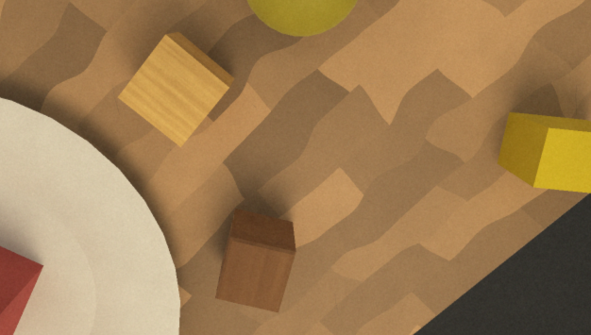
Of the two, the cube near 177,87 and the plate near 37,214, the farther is the plate.
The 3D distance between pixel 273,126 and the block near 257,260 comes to 7 centimetres.
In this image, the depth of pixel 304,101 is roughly 29 centimetres.
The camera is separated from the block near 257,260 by 27 centimetres.
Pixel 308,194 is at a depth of 30 centimetres.
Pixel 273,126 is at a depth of 29 centimetres.
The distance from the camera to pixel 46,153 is 28 centimetres.
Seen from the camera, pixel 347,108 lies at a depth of 29 centimetres.
